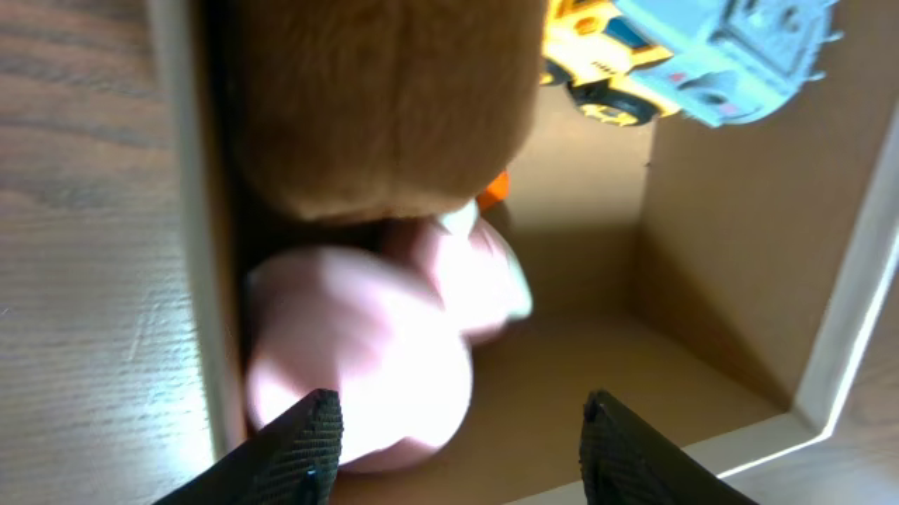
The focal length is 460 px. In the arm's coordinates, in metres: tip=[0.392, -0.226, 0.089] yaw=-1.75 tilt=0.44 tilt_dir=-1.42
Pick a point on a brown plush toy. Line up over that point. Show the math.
Brown plush toy: pixel (385, 84)
Spot straight below the gripper: (420, 373)
Error right in the picture ≈ -0.006 m
Error up in the picture ≈ 0.065 m
Picture right, in the arm's axes = (cos(yaw), sin(yaw)) = (cos(-1.75), sin(-1.75)) = (-0.178, -0.984)
Picture up, in the arm's axes = (-sin(yaw), cos(yaw)) = (0.984, -0.178)
Move = error right · picture right + error up · picture up = -0.006 · (-0.178, -0.984) + 0.065 · (0.984, -0.178) = (0.065, -0.006) m
Goal = tip + move = (0.392, -0.226) + (0.065, -0.006) = (0.457, -0.232) m
Distance to move = √(0.065² + (-0.006)²) = 0.065 m
Lined up to begin with (within 0.02 m)? 0.065 ≥ 0.02, so no
